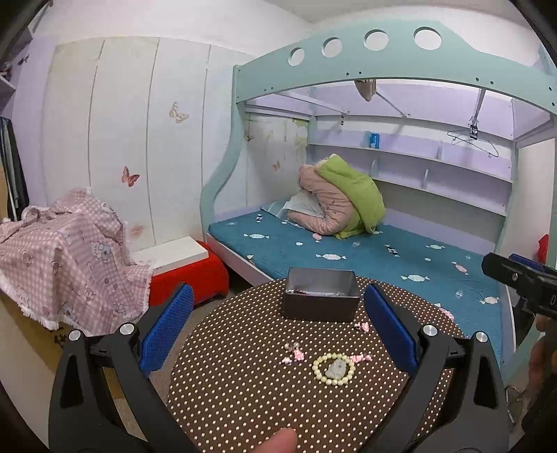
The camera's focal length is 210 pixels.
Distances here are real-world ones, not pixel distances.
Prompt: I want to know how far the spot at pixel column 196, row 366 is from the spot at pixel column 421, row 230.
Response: 177.5 cm.

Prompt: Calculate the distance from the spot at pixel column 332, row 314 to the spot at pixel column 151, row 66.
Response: 158.0 cm.

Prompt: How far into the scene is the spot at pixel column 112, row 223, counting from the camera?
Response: 83.2 cm.

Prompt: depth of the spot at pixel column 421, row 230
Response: 146.7 cm.

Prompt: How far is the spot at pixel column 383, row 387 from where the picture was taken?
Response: 23.0 cm.

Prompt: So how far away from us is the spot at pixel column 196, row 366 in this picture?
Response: 27.2 cm.

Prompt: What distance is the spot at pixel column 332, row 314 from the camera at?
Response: 37.7 cm.

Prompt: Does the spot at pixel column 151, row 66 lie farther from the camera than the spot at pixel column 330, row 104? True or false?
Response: False.

